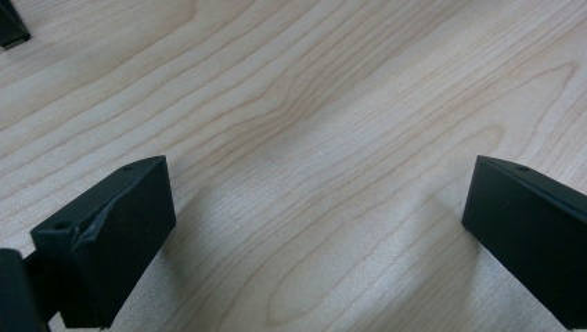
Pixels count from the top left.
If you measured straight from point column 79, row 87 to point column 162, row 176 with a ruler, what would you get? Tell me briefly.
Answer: approx 10.2 centimetres
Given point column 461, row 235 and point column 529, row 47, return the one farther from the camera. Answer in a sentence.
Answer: It would be point column 529, row 47.
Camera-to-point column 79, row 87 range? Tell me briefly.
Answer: Depth: 14.9 centimetres.
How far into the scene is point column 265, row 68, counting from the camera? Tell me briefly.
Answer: About 15.7 centimetres.
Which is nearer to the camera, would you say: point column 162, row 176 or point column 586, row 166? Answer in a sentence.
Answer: Point column 162, row 176 is closest.
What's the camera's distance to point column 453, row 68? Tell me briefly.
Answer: 16.1 centimetres, roughly.
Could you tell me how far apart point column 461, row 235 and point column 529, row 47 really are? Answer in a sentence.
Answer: I get 12.4 centimetres.
